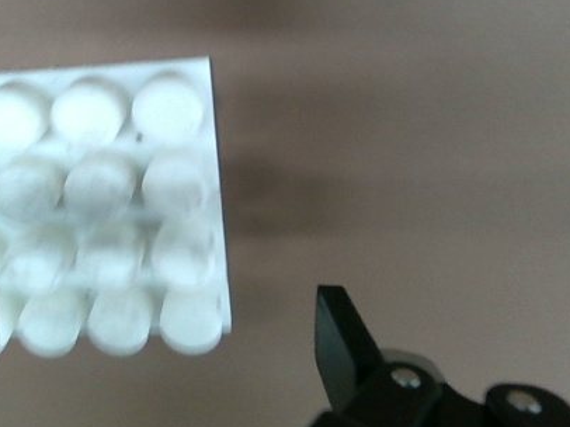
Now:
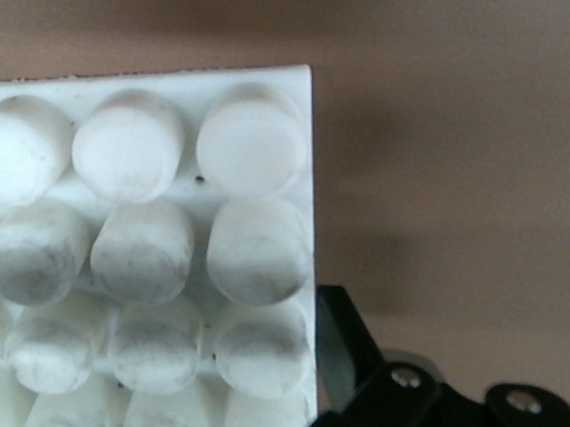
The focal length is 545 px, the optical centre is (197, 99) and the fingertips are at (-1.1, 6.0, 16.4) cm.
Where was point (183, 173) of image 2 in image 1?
[126, 130]
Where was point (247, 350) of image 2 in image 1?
[172, 255]
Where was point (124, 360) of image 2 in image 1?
[87, 267]
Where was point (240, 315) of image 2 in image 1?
[167, 229]
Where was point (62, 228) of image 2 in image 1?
[44, 172]
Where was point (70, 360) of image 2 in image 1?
[51, 267]
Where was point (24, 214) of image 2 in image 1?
[17, 162]
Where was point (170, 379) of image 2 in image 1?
[120, 275]
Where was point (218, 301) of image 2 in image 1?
[153, 221]
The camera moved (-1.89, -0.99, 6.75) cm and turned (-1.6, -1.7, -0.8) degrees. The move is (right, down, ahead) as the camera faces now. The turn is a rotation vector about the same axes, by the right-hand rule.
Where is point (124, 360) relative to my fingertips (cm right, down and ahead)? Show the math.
Match in image 1: (87, 267)
Lens distortion: small
Corrected for the turn = (87, 267) rotated by (1.6, 1.7, 0.8) degrees = (102, 248)
Shift in y = 248 - 360 = -112 px
Pixels from centre = 248 - 99 = 149 px
Depth = (focal length * move down - pixels from centre * move ahead) / shift = (545 * (-0.99) - 149 * 6.75) / (-112) = (-539.55 - 1005.75) / (-112) = -1545.3 / (-112) = 13.8 cm
Right of the camera = (x - centre x) * depth / focal length = (124 - 197) * 13.8 / 545 = -1.8 cm
Down from the camera = (y - centre y) * depth / focal length = (360 - 99) * 13.8 / 545 = 6.6 cm
Offset = (right, down, depth) - fingertips = (-1.8, 6.6, 13.8) - (-1.1, 6.0, 16.4) = (-0.7, 0.6, -2.6) cm
Between the fingers? maybe
